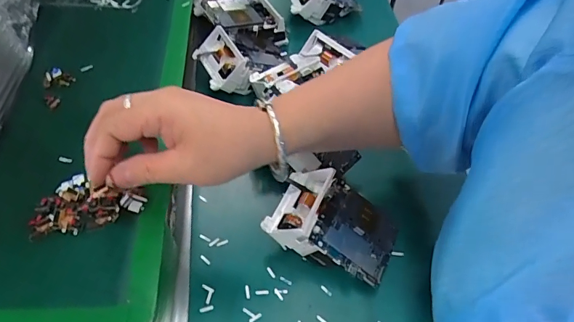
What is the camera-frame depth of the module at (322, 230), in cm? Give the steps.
Opposite edges: (282, 196), (393, 248)
Physical size across the view: about 11.3 cm
Size in pixels = sqrt((393 - 282)^2 + (248 - 196)^2) = 123 px
Focal length: about 420 px
Depth = focal length * physical size / size in pixels = 420 * 11.3 / 123 = 38.6 cm
